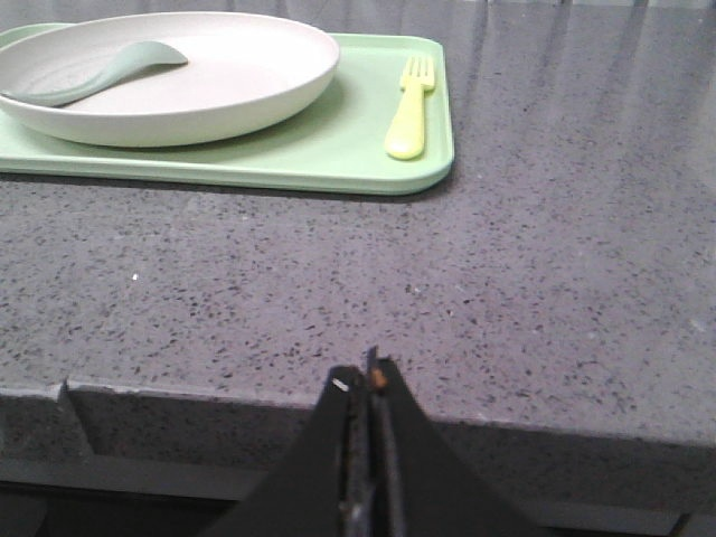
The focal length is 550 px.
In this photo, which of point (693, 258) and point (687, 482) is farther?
point (693, 258)

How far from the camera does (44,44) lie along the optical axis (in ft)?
1.323

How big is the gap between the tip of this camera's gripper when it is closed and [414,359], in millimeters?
77

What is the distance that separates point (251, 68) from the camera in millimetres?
432

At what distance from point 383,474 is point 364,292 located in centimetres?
14.4

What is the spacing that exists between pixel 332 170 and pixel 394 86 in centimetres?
14.4

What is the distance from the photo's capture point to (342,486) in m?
0.072

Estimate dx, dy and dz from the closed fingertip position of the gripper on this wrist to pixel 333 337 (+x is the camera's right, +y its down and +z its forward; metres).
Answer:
(-0.010, -0.002, 0.084)

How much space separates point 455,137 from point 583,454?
0.221 metres

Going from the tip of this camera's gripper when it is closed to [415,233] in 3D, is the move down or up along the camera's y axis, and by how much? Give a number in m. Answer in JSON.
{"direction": "up", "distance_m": 0.042}

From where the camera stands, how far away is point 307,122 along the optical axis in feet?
1.178

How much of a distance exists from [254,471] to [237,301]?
6.3 cm

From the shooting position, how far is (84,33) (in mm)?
427

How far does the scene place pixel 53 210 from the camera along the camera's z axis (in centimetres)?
27.1

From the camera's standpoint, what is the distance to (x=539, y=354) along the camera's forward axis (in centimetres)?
19.5

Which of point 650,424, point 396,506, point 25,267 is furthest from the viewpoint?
point 25,267

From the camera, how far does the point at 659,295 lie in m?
0.221

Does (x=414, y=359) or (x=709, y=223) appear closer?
(x=414, y=359)

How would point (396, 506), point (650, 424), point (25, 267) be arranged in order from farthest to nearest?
point (25, 267)
point (650, 424)
point (396, 506)

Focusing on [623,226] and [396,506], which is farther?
[623,226]

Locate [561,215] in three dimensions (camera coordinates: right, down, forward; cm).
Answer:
(10.1, -2.0, 27.0)

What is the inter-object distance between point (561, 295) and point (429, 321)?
5.6 cm

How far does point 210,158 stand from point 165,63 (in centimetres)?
14.8

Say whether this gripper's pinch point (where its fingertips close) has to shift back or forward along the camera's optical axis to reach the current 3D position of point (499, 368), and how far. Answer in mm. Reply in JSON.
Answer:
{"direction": "forward", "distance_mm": 72}

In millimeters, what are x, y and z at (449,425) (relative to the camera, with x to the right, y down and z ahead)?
(29, 53, 172)

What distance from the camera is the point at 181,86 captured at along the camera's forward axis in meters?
0.399

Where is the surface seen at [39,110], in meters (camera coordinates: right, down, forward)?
(-0.161, -0.075, 0.285)
